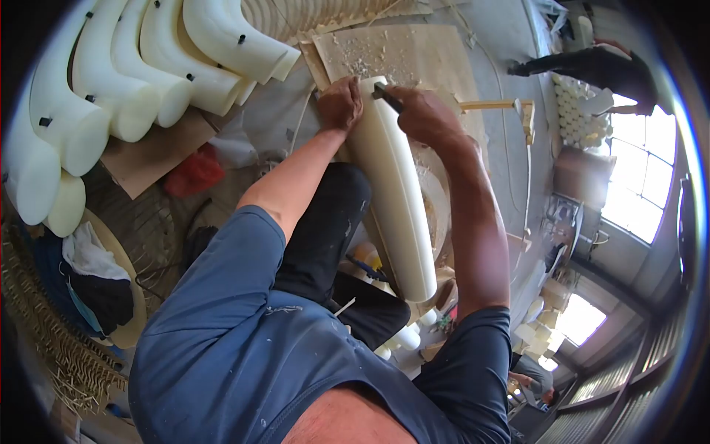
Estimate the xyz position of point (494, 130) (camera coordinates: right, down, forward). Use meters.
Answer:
(1.100, -0.746, 1.321)

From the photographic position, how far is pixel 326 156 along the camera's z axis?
1.304 ft

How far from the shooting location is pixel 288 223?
33.2 cm

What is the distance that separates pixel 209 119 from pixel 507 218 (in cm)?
236.5

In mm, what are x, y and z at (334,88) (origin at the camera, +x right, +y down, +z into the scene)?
(-25, -275, 382)

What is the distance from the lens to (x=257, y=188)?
0.298m

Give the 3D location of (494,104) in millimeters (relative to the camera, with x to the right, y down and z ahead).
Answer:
(458, -390, 518)

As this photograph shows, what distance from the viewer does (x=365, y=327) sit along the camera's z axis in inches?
23.28

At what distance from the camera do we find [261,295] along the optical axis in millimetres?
222

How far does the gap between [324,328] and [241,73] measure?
2.169ft

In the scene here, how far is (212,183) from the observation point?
0.748 m

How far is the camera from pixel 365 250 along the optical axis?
109.8 centimetres

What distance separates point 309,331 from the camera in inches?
9.97

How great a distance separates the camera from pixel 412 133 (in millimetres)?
282

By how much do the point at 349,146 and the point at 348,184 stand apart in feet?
0.376

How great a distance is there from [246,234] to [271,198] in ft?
0.273
